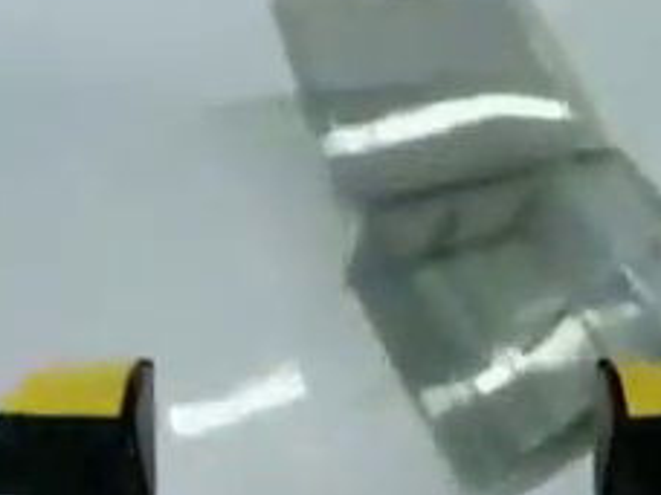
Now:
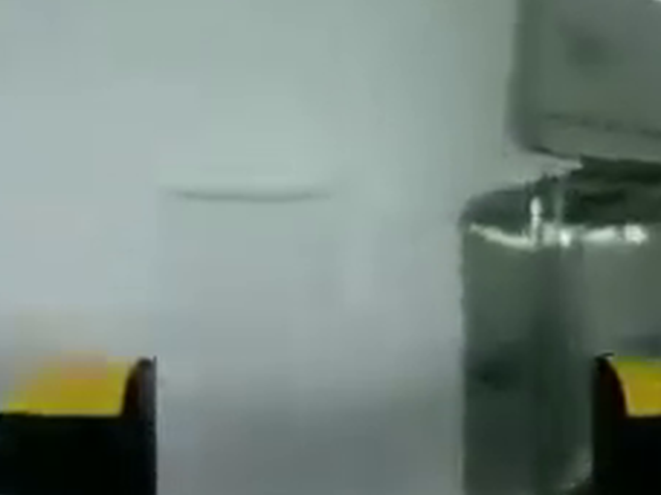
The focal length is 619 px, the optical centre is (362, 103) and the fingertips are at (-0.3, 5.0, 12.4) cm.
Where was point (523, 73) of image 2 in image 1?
[330, 162]
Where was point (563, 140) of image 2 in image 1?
[381, 188]
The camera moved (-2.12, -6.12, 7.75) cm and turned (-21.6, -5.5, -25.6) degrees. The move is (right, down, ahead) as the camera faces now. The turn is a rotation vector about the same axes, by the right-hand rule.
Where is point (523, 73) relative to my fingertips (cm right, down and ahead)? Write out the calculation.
Same point in image 1: (330, 162)
Lens distortion: small
Corrected for the turn = (330, 162) rotated by (21.6, 5.5, 25.6) degrees = (418, -76)
Shift in y = -76 - 73 = -149 px
Pixels from centre = -76 - 103 = -179 px
Depth = (focal length * move down - pixels from centre * move ahead) / shift = (619 * (-6.12) - (-179) * 7.75) / (-149) = (-3788.28 - (-1387.25)) / (-149) = -2401.03 / (-149) = 16.1 cm
Right of the camera = (x - centre x) * depth / focal length = (523 - 362) * 16.1 / 619 = 4.2 cm
Down from the camera = (y - centre y) * depth / focal length = (73 - 103) * 16.1 / 619 = -0.8 cm
From the fingertips = (right, down, depth) - fingertips = (4.2, -0.8, 16.1) - (-0.3, 5.0, 12.4) = (4.5, -5.8, 3.7) cm
If I closed now, would that point be between the fingertips? no
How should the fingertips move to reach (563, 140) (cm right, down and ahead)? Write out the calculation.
Same point in image 1: (381, 188)
Lens distortion: small
Corrected for the turn = (381, 188) rotated by (21.6, 5.5, 25.6) degrees = (453, -28)
Shift in y = -28 - 140 = -168 px
Pixels from centre = -28 - 103 = -131 px
Depth = (focal length * move down - pixels from centre * move ahead) / shift = (619 * (-6.12) - (-131) * 7.75) / (-168) = (-3788.28 - (-1015.25)) / (-168) = -2773.03 / (-168) = 16.5 cm
Right of the camera ≈ 5.6 cm
Down from the camera ≈ 1.0 cm
From the fingertips = (right, down, depth) - fingertips = (5.6, 1.0, 16.5) - (-0.3, 5.0, 12.4) = (5.9, -4.0, 4.1) cm
If I closed now, would that point be between the fingertips? no
